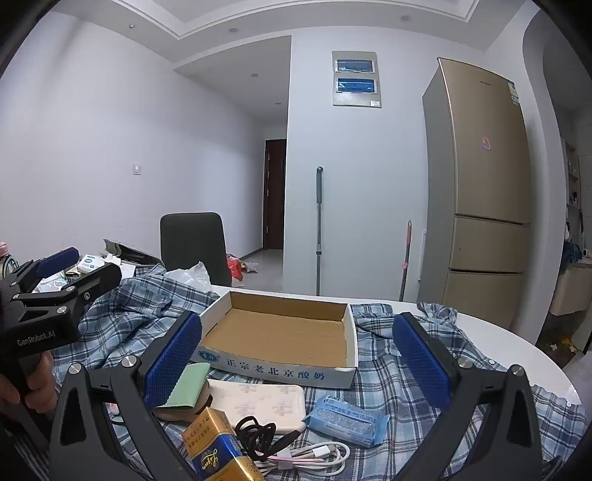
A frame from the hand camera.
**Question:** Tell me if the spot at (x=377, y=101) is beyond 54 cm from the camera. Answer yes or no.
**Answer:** yes

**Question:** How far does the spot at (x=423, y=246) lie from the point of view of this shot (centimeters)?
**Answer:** Roughly 131 cm.

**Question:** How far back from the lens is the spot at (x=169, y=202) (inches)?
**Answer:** Roughly 78 in.

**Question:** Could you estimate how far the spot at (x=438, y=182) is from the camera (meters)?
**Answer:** It's about 1.03 m away.

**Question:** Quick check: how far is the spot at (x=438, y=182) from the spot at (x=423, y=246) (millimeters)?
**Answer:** My estimate is 448 mm.

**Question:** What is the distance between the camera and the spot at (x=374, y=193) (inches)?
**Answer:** The depth is 53 in.

